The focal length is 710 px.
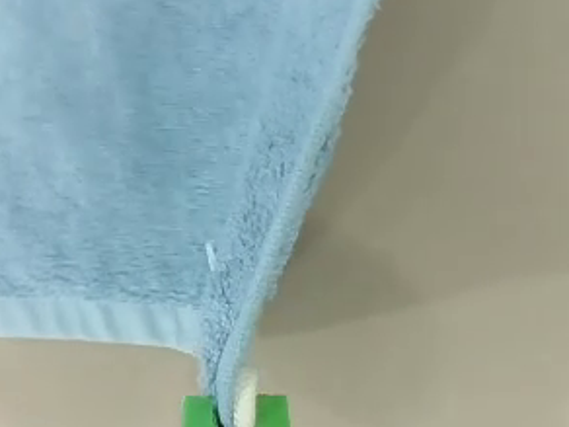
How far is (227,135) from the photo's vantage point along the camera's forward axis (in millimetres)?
249

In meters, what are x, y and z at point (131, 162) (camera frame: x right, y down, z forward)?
(-0.056, -0.019, 0.256)

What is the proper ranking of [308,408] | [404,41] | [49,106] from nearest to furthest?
1. [404,41]
2. [49,106]
3. [308,408]

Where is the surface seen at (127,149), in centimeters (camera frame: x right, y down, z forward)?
(-5.7, -2.4, 25.5)

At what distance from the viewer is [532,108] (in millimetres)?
231

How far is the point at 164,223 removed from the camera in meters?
0.261

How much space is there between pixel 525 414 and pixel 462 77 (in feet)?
0.437

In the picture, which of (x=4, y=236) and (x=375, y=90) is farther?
(x=4, y=236)

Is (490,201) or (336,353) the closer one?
(490,201)

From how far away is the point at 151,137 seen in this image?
25.2cm

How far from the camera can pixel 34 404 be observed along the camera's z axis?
0.970 ft

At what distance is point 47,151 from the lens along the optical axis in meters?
0.259

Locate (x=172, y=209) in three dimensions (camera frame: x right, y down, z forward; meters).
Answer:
(-0.041, -0.002, 0.259)

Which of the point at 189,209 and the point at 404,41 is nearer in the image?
the point at 404,41

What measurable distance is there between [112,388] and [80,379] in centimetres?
1.5

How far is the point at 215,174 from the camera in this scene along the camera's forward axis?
0.253 meters

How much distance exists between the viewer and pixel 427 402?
0.267m

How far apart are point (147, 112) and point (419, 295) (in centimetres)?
11.9

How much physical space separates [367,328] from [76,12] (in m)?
0.159

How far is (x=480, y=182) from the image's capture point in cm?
24.1

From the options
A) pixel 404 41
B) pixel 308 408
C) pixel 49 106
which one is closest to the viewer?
pixel 404 41

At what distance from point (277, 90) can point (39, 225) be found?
0.109 m

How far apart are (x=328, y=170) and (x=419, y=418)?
0.105 meters
